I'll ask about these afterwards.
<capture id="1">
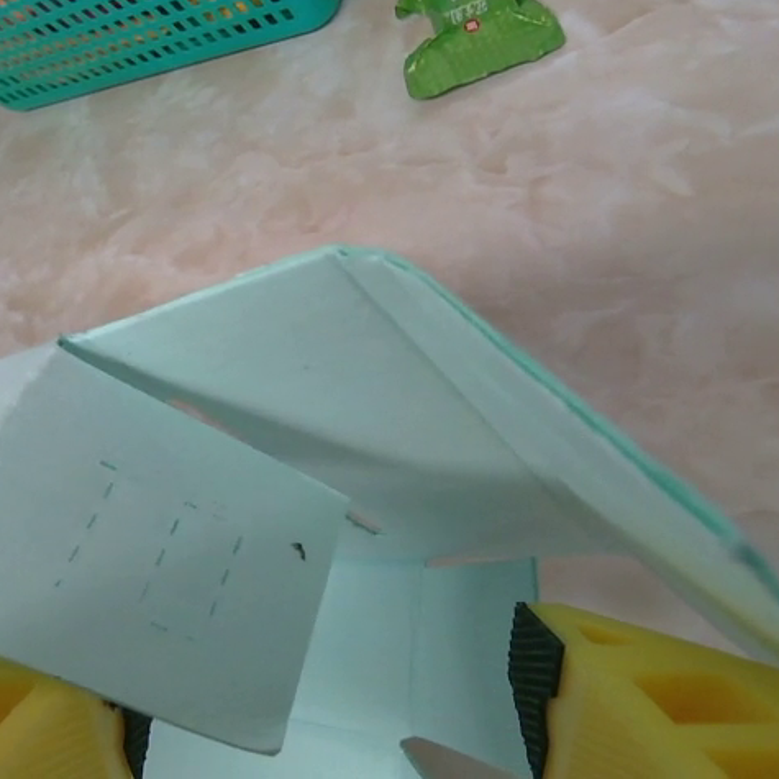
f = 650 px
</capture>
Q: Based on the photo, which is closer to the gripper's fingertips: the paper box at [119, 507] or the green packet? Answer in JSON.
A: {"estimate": "paper box"}
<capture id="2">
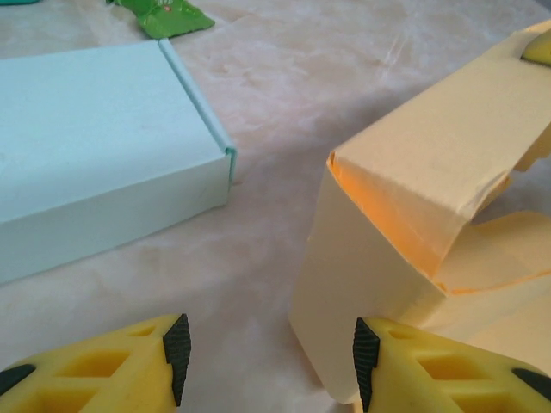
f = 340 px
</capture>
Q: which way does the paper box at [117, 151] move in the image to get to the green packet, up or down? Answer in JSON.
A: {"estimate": "up"}
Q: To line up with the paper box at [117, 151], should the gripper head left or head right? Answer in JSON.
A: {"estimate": "left"}
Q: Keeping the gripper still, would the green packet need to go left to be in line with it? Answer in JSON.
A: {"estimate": false}
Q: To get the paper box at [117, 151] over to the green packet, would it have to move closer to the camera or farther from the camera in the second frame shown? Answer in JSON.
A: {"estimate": "farther"}
